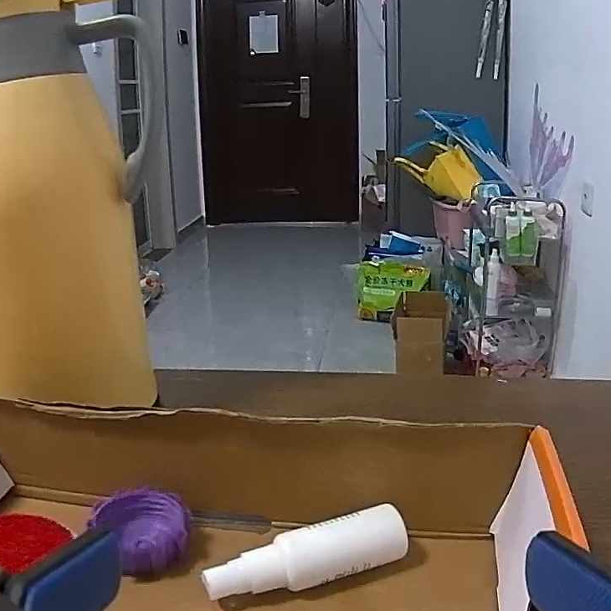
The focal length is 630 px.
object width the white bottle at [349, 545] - 0.027 m
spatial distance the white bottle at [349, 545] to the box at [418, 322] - 1.776 m
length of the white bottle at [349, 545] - 0.097 m
